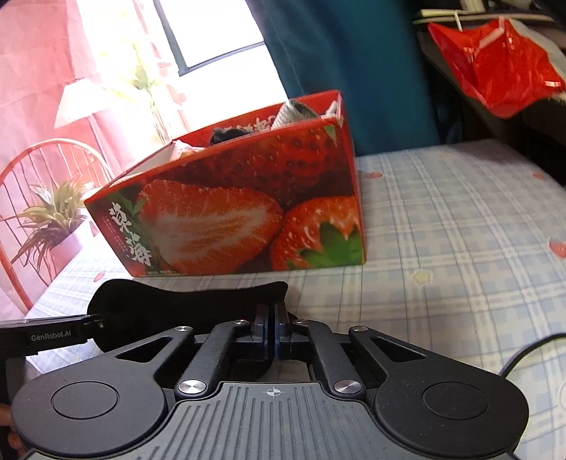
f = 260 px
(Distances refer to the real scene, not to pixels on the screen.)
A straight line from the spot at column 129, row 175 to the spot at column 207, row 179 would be 213mm long.
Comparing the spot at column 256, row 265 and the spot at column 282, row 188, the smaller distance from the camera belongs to the spot at column 282, row 188.
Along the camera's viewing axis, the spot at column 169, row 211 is 238mm out.
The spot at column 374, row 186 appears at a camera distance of 330mm.
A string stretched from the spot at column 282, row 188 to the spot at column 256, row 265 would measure 89mm.
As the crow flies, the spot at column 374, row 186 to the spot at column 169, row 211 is 257mm.
